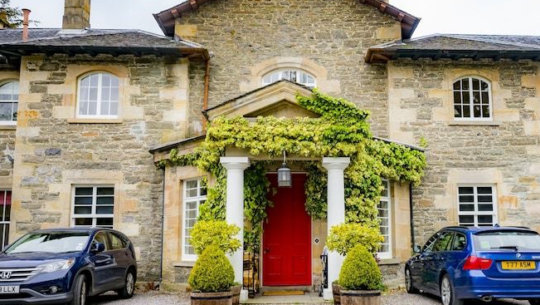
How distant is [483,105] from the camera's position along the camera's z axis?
14013 mm

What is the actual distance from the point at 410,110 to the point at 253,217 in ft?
17.8

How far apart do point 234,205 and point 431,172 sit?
19.4 feet

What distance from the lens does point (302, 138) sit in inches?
410

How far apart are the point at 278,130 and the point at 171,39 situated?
19.5 ft

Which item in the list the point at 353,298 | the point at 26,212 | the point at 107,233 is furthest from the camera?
the point at 26,212

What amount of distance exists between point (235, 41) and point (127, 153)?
14.0ft

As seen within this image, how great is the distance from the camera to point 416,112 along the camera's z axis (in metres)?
13.8

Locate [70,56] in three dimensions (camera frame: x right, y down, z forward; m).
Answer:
(-5.37, -2.58, 14.65)

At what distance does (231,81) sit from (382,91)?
167 inches

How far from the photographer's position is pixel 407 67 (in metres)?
14.0

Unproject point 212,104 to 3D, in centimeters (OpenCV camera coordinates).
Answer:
(-154, -132, 1436)

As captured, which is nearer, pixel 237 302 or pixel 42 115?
pixel 237 302

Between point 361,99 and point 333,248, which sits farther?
point 361,99

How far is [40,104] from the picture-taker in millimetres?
14551

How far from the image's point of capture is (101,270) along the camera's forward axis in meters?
10.4

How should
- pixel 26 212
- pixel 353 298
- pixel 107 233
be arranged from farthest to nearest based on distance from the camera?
pixel 26 212 → pixel 107 233 → pixel 353 298

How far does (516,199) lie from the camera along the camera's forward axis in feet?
43.7

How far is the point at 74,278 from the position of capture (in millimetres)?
9406

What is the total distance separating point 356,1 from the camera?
1475cm

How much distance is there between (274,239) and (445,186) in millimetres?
4979

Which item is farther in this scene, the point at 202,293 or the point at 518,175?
the point at 518,175

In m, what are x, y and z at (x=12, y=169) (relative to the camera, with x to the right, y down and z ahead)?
(-7.12, 0.48, 15.07)
